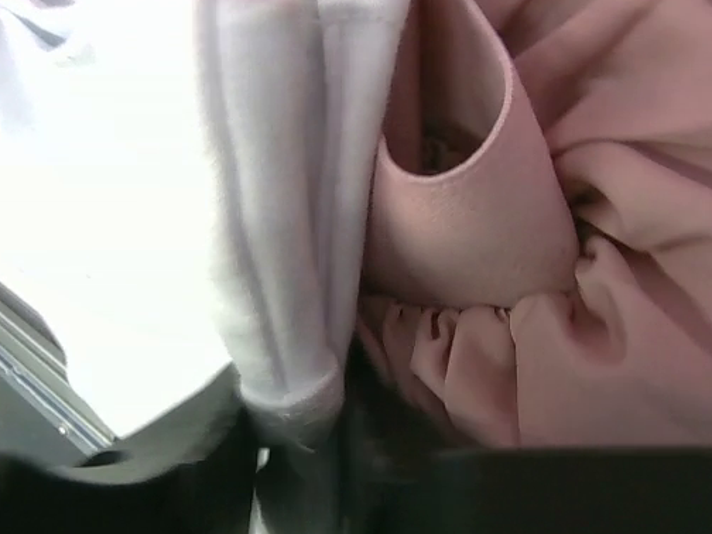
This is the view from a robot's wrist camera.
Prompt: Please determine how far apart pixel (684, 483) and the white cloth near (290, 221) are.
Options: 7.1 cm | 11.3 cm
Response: 7.1 cm

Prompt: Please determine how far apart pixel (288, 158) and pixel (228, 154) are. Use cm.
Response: 1.0 cm

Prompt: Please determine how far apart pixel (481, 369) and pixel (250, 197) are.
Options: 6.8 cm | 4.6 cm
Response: 6.8 cm

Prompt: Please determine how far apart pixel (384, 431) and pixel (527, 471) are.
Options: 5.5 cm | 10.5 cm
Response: 5.5 cm

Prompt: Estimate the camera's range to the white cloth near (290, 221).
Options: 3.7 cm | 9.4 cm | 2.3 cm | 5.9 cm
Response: 9.4 cm

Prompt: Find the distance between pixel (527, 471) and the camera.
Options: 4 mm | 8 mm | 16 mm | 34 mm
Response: 34 mm

